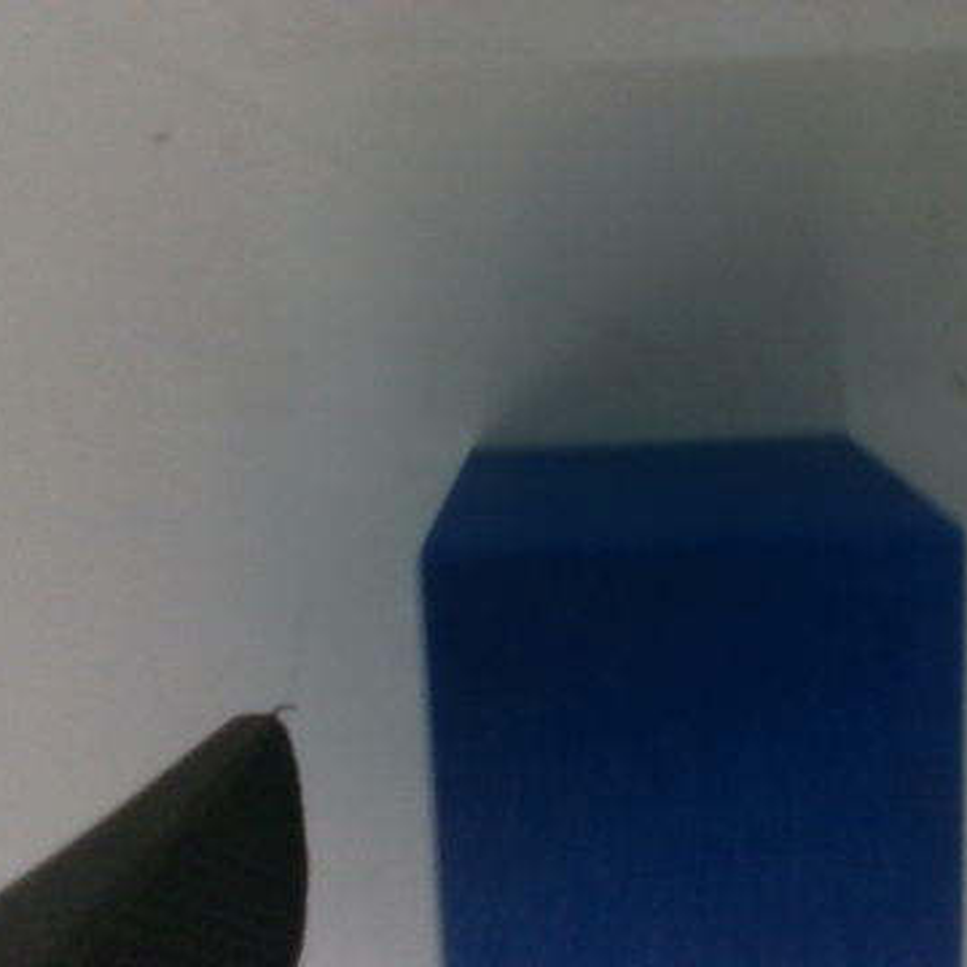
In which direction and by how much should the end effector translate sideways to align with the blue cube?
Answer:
0.002 meters to the right.
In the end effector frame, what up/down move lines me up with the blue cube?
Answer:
0.011 meters up.
